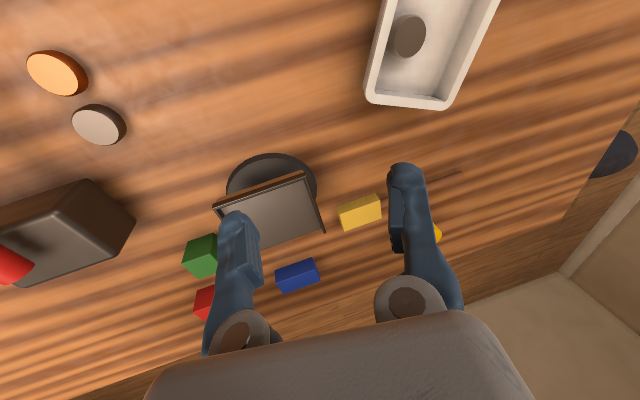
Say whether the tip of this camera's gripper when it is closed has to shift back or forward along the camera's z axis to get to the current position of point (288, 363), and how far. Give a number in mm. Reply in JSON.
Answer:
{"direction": "back", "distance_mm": 79}

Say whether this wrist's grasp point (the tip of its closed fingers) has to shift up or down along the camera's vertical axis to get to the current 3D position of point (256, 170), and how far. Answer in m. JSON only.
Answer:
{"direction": "up", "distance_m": 0.045}

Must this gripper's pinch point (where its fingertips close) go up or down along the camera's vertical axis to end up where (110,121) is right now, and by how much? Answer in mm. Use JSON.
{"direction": "up", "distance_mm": 89}

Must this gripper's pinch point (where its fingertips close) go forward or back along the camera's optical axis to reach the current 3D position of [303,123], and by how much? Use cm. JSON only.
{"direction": "forward", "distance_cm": 20.1}

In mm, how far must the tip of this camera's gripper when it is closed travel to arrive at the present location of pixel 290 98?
226

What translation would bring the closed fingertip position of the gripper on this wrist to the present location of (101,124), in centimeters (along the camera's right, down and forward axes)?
(-24.3, -8.6, 13.1)

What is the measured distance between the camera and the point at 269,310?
1.991ft

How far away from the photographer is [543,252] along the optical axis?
104.69 inches

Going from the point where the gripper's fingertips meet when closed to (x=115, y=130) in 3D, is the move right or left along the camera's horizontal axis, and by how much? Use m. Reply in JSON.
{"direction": "left", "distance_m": 0.233}

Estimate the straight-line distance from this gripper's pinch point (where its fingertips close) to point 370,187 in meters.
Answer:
0.320

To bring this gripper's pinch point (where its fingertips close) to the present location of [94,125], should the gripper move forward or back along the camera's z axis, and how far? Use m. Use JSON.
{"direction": "forward", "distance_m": 0.130}

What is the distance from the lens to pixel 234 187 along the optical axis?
1.128 ft

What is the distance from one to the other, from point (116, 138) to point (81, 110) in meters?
0.037

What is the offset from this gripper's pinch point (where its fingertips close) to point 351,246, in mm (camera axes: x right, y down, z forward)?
(73, 105, 400)

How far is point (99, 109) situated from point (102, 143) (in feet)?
0.129

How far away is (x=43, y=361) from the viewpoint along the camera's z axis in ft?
1.682

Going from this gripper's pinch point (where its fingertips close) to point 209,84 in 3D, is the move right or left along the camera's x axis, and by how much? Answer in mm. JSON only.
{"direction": "left", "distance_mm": 130}

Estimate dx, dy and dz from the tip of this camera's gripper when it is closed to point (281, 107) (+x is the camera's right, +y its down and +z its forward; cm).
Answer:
(-5.0, -12.5, 18.1)

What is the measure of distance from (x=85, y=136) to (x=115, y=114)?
0.132 feet

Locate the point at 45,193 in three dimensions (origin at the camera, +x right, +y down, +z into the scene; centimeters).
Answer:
(-34.3, -0.8, 28.5)
